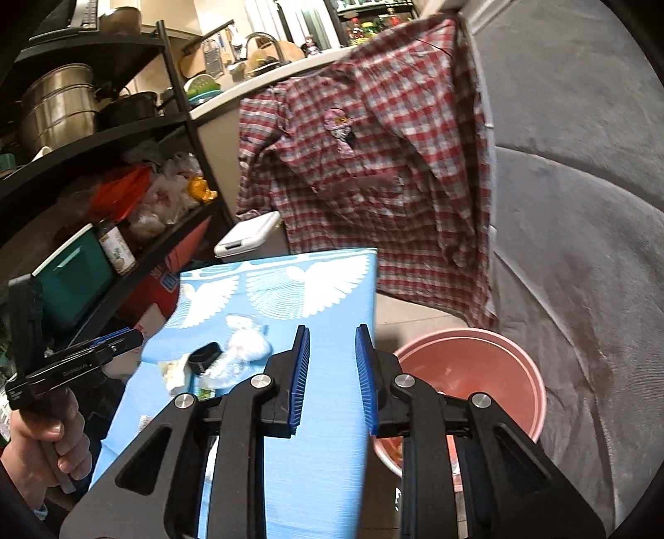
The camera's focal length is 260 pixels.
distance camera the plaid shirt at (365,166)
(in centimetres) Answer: about 62.7 centimetres
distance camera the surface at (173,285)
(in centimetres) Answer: about 68.1 centimetres
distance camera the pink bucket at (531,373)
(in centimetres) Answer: about 25.1 centimetres
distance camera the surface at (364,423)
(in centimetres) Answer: about 23.3 centimetres
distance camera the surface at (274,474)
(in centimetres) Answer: about 19.9 centimetres
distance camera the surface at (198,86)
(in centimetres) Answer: about 90.7 centimetres
